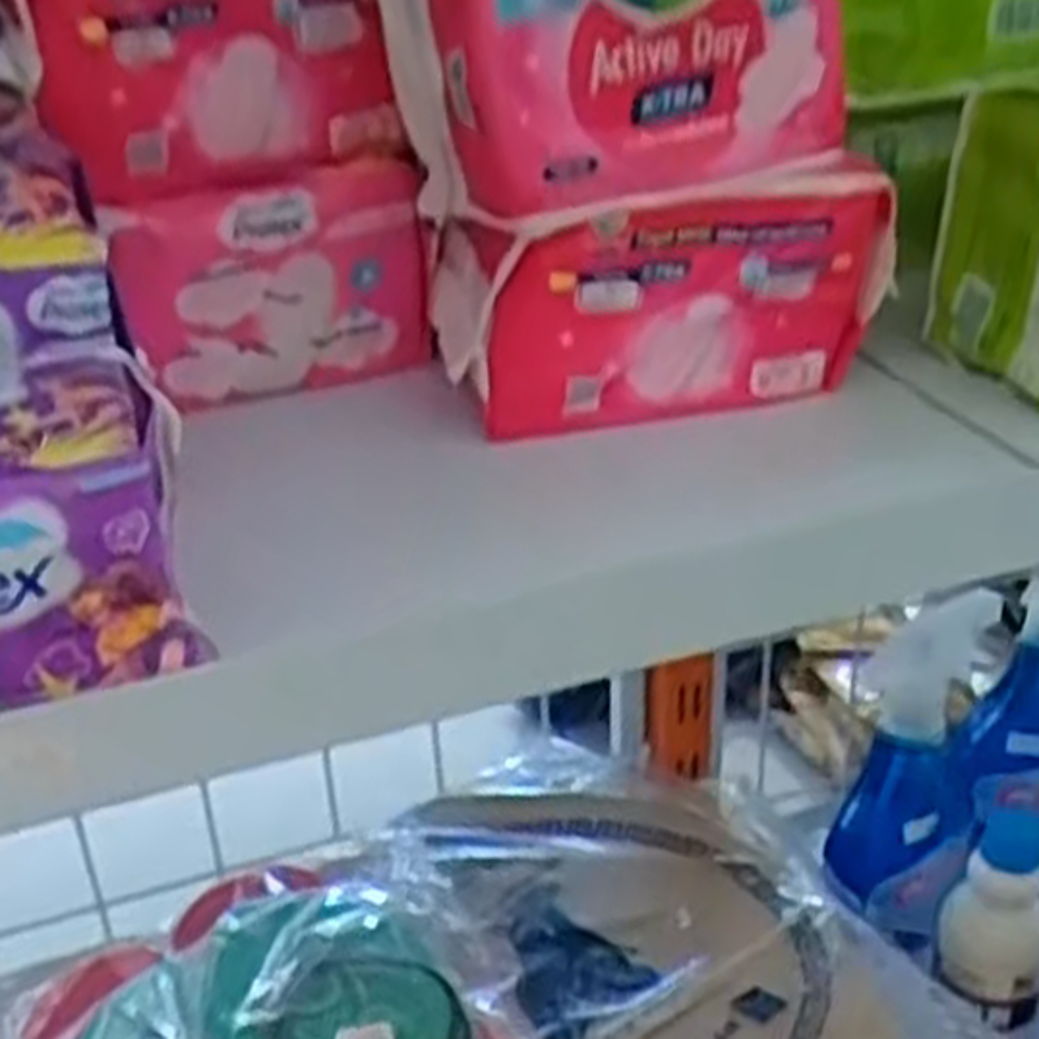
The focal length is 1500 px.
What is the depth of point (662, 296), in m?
0.50
